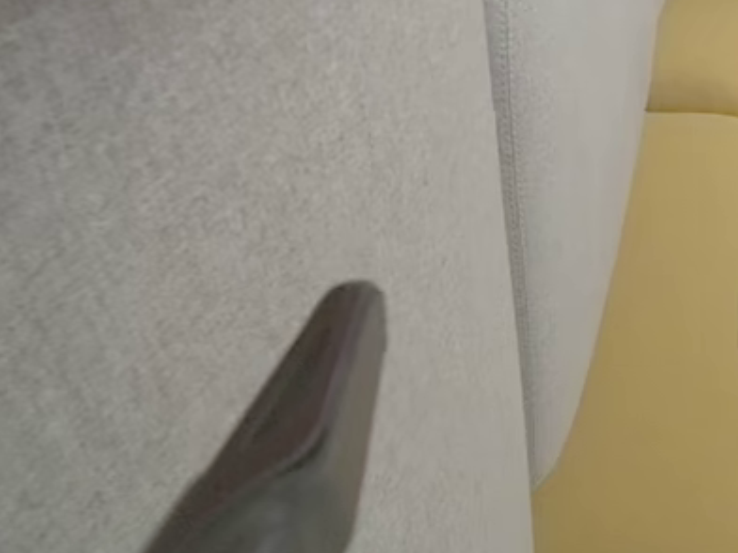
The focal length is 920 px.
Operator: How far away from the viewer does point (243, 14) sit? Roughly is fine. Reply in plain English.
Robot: The estimated depth of point (243, 14) from the camera is 20 cm.
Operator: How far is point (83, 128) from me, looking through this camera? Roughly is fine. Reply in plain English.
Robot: The distance between the lens and point (83, 128) is 16 cm.
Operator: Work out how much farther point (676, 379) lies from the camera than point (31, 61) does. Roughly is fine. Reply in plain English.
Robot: In this image, point (676, 379) is behind point (31, 61) by roughly 94 cm.
